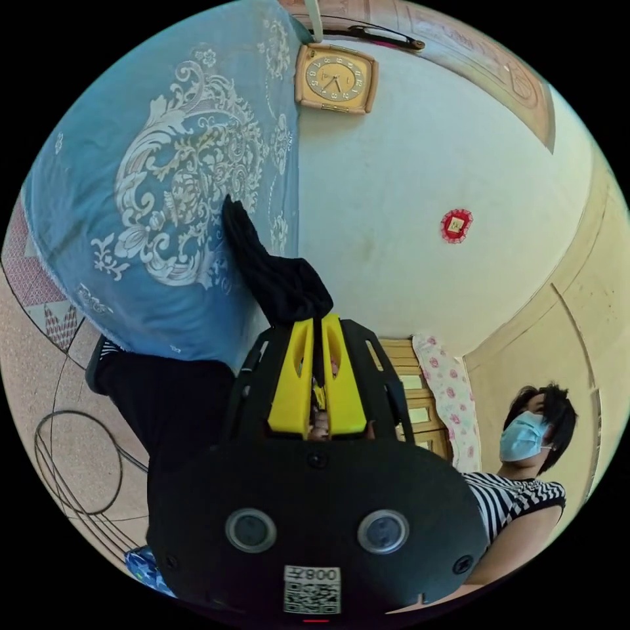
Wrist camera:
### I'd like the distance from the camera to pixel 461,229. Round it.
~38 inches

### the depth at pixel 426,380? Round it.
~67 inches

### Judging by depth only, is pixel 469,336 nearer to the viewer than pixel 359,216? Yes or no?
no

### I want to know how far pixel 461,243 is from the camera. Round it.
~41 inches

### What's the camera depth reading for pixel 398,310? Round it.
~65 inches

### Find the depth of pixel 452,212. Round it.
~35 inches

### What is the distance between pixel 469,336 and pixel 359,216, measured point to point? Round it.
~82 inches

